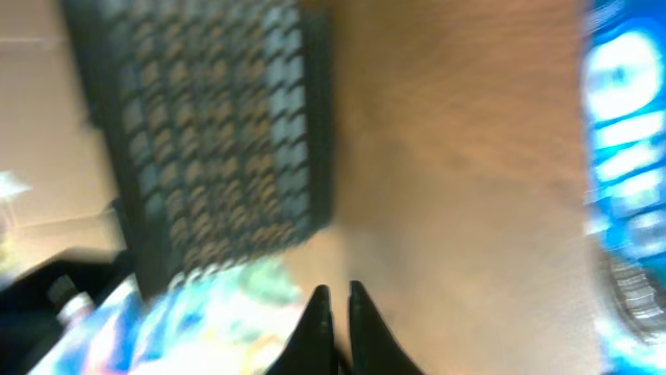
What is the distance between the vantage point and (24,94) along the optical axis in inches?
25.51

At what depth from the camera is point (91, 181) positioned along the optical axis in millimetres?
734

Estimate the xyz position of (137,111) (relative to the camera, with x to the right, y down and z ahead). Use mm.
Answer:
(-198, -76, 345)

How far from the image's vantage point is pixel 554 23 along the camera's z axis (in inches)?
6.76

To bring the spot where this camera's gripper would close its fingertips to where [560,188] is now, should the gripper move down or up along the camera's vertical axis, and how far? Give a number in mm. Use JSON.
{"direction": "up", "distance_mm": 34}

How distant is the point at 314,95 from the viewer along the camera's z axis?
0.443 m

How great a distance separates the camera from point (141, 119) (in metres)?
0.348

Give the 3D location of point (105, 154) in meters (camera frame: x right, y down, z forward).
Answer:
(-0.220, -0.031, 0.328)

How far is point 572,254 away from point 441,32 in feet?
0.555

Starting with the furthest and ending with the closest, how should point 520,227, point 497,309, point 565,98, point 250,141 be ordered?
point 250,141, point 497,309, point 520,227, point 565,98

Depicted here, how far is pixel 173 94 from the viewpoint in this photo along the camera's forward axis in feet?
1.176

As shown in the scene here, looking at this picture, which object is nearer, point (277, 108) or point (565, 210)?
point (565, 210)

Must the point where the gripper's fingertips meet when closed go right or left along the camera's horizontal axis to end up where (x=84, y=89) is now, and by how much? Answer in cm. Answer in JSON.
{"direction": "left", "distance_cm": 22.5}

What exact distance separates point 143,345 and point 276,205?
2.025ft

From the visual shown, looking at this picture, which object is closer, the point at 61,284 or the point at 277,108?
the point at 61,284

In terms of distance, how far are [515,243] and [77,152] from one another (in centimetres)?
82.7

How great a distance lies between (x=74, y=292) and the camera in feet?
1.054

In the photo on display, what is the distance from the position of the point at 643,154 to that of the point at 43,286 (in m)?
0.449

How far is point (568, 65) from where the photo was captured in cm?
16.9

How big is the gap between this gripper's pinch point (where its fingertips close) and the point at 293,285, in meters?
0.778

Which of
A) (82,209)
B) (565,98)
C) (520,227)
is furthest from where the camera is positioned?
(82,209)

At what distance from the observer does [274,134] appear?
1.410 feet

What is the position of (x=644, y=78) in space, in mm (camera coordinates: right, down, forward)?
(133, -45, 142)

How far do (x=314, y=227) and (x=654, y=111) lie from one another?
1.350ft

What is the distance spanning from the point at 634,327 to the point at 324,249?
1.458 ft

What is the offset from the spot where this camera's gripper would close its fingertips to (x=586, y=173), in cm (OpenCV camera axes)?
(13.0, -4.1, 7.4)
